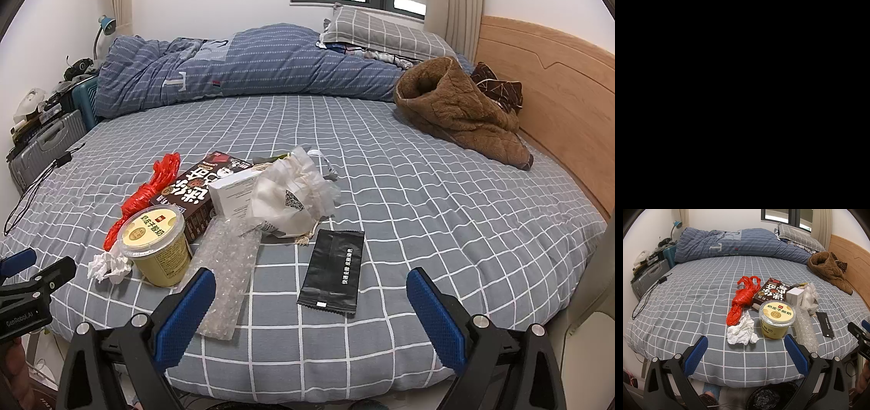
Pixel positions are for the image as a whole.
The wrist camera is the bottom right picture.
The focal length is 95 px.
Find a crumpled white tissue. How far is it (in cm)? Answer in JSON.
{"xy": [741, 330], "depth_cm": 21.5}
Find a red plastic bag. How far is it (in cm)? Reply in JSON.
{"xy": [743, 296], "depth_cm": 27.7}
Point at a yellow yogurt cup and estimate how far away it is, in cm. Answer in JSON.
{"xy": [776, 320], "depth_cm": 18.2}
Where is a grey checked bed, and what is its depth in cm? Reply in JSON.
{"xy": [684, 304], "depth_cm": 30.2}
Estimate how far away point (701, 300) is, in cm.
32.7
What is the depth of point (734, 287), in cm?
37.6
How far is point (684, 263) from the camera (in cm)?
75.8
